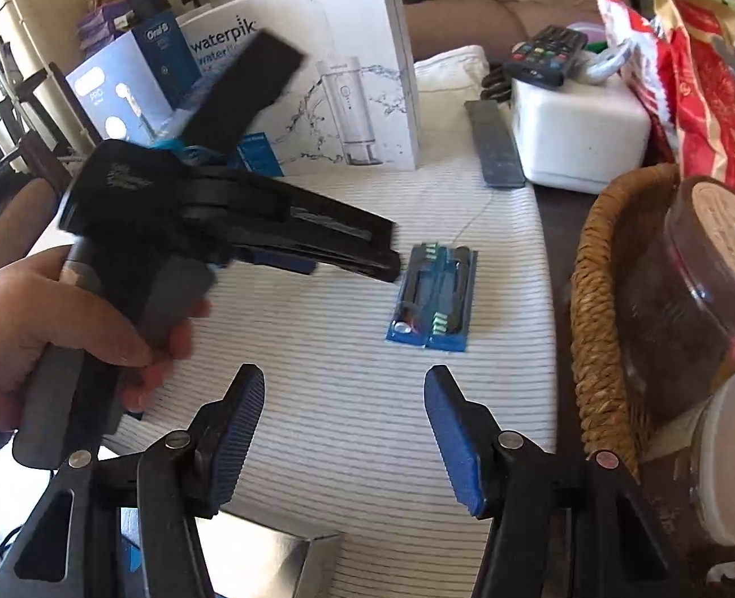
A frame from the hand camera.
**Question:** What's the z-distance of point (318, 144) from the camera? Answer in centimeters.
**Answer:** 32.4

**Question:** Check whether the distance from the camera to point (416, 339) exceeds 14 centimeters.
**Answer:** yes

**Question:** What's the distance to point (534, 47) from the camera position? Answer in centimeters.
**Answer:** 21.6

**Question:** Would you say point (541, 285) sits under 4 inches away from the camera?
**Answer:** no

